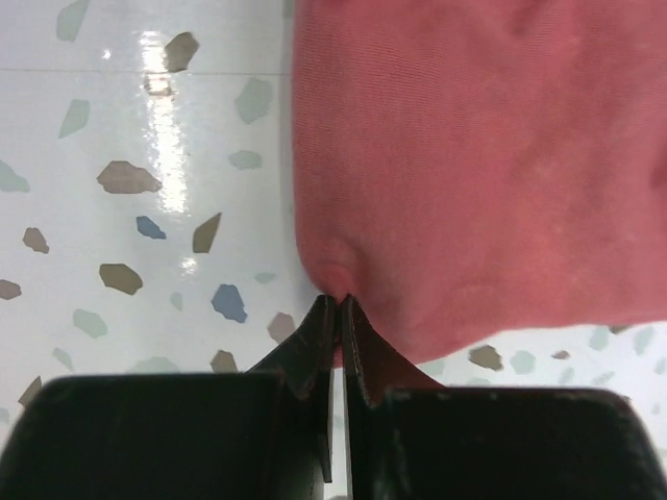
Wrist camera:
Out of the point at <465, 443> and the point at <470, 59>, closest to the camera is the point at <465, 443>.
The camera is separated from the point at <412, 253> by 15.7 cm.
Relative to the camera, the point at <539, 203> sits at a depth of 16.1 cm.
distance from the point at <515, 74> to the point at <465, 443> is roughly 14.4 cm
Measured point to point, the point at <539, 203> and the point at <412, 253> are 5.5 cm apart.
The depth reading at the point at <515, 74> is 14.1 cm.
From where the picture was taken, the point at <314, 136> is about 14.0 cm away.
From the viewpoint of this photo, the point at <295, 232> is 15.5 cm away.
